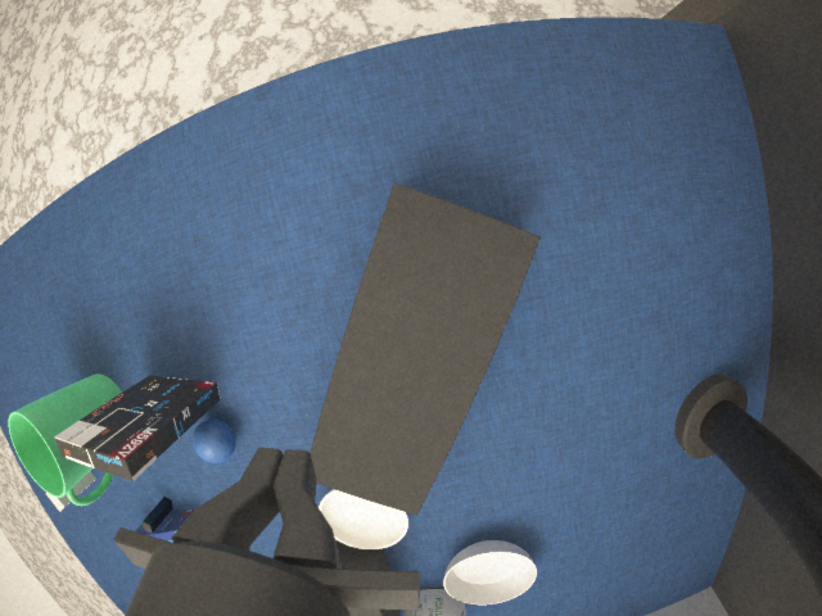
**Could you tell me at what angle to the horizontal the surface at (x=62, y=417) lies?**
~87°

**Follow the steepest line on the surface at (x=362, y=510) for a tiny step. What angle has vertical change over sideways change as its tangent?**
~0°

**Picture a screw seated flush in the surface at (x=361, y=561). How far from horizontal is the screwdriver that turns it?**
~0°

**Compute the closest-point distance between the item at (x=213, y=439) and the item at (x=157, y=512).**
~14.0 cm

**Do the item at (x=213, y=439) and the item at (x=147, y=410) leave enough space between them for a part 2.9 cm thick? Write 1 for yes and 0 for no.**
0

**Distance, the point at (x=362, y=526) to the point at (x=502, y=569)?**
~16.6 cm

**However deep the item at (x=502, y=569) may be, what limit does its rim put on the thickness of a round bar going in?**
~9.6 cm

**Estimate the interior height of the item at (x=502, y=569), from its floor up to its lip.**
~2.4 cm

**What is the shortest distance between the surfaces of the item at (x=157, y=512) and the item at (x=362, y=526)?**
~20.9 cm

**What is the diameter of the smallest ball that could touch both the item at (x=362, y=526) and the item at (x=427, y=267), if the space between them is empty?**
~1.4 cm

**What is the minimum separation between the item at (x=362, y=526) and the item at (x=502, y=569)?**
~6.2 cm

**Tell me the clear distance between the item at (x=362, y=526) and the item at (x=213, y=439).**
~9.5 cm

